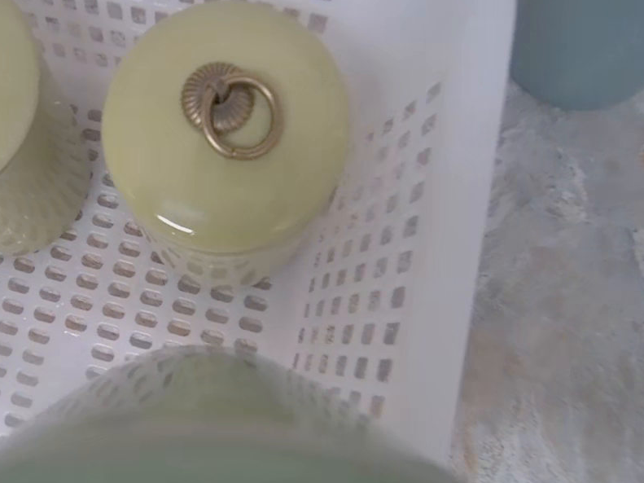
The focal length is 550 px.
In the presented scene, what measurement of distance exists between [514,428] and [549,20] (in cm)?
16.6

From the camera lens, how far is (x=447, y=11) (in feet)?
0.62

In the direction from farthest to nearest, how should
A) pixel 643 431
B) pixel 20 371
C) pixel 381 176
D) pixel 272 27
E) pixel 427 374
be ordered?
pixel 643 431, pixel 20 371, pixel 381 176, pixel 272 27, pixel 427 374

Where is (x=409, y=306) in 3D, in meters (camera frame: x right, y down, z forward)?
(0.023, 0.018, 0.164)

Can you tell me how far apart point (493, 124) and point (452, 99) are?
0.044ft

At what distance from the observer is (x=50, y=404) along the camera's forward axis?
232 millimetres

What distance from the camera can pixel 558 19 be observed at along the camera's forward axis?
0.26 metres

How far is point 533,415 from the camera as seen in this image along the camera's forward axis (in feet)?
0.89

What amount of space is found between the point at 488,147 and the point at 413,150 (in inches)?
1.05

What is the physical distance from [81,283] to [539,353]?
0.711 feet

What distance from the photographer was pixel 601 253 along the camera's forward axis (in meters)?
0.29

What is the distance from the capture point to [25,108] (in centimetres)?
16.5

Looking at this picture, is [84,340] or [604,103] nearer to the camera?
[84,340]

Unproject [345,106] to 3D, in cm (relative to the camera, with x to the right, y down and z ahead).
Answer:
(0.5, -3.9, 18.1)

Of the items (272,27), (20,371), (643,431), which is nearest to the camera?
(272,27)

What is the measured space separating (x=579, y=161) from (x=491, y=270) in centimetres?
6.6

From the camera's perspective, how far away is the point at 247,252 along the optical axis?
17.2cm

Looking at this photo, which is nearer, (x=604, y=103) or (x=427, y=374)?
(x=427, y=374)

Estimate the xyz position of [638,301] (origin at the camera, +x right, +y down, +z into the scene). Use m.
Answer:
(0.139, 0.027, 0.289)

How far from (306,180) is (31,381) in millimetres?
167

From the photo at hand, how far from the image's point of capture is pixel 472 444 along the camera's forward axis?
10.39 inches

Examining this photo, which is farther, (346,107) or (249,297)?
(249,297)

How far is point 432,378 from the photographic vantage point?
0.522ft
